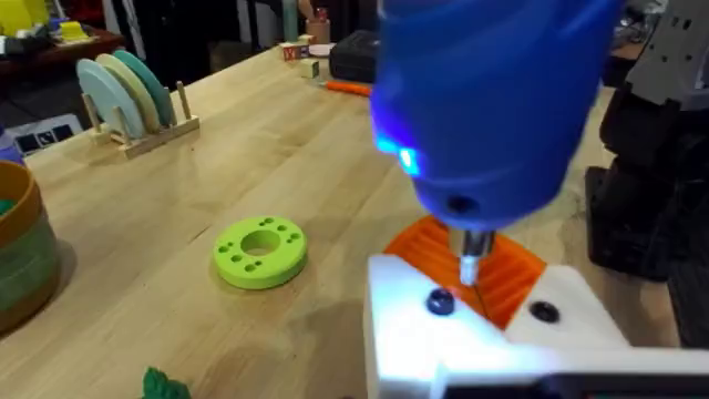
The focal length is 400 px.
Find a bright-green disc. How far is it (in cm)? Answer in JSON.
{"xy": [260, 249], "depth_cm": 40.8}
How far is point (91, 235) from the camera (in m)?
0.426
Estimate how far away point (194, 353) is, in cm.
31.7
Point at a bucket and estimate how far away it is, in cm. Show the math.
Location: (17, 261)
Opposite edges: (31, 173), (31, 317)
Span in pixels = 317 - 173 = 144 px
Physical span ≈ 11.9 cm
Depth = focal length · physical span / span in pixels = 400 · 11.9 / 144 = 33.1 cm
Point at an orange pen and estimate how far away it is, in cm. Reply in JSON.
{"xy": [349, 85], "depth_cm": 77.1}
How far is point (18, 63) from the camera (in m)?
1.224
